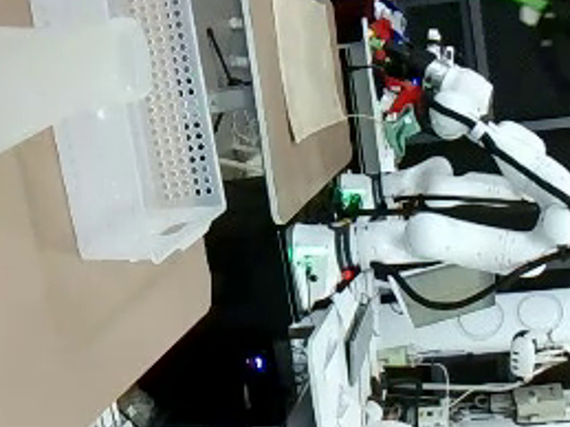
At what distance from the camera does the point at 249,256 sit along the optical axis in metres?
2.00

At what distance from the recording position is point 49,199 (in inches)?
25.25

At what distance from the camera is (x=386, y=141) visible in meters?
3.84

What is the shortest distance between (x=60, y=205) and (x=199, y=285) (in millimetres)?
312

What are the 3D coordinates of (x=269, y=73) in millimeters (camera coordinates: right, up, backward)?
(-38, 334, -1887)

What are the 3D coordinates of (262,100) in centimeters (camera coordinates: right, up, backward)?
(-5.1, 26.1, -182.0)

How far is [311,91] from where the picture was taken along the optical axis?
2.31m

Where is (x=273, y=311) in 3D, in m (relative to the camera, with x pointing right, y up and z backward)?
(-0.029, -0.247, -2.002)

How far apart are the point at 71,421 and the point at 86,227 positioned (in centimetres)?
16.5

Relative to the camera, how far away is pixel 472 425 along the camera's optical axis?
4.72 m

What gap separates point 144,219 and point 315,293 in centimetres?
126.9

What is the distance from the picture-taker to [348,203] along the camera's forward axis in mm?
2567

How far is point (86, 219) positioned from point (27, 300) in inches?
4.11

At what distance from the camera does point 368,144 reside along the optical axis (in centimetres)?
359.7

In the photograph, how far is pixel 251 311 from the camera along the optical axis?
2.03m

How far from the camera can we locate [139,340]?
776mm

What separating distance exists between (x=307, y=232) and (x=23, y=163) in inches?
55.79
